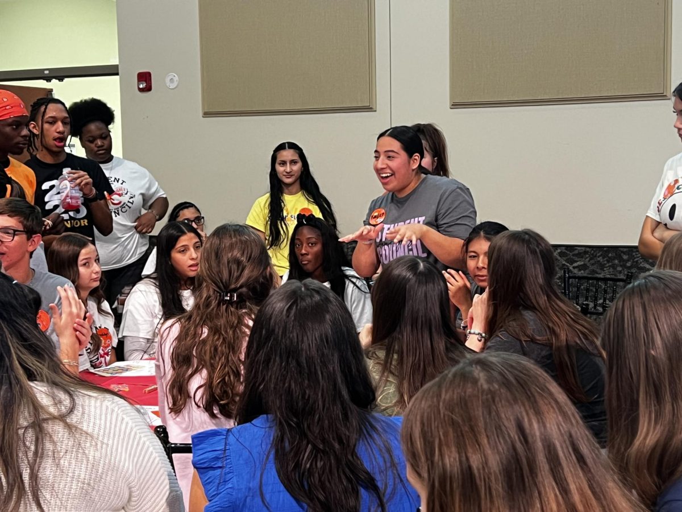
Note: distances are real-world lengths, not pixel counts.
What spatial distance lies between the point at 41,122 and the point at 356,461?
11.1 ft

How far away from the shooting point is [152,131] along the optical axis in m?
6.05

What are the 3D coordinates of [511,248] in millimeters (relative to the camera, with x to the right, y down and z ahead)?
(532, -24, 2383)

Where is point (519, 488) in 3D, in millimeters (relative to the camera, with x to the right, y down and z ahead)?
(190, 248, 814)

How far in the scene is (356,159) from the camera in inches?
220

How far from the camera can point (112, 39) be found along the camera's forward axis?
7.09 m

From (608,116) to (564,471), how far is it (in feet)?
15.1

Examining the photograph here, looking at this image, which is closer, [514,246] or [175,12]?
[514,246]

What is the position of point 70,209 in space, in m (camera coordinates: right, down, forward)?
(-1.46, -0.25, 4.12)

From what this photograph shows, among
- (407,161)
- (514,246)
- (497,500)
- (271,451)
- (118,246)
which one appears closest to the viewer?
(497,500)

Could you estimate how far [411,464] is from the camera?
2.92 ft

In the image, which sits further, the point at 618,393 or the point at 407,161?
the point at 407,161

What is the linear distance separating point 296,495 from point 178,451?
56 cm

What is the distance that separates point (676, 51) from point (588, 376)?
131 inches

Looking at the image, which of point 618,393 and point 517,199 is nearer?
point 618,393

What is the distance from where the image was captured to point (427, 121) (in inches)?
212

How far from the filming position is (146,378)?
306cm

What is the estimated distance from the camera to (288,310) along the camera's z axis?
4.78ft

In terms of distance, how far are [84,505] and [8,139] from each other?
2909 mm

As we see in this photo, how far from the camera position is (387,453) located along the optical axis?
1.38m

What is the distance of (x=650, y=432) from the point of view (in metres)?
1.33

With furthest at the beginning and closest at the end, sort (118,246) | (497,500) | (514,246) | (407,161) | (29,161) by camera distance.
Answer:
(118,246)
(29,161)
(407,161)
(514,246)
(497,500)

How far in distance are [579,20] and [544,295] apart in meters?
3.24
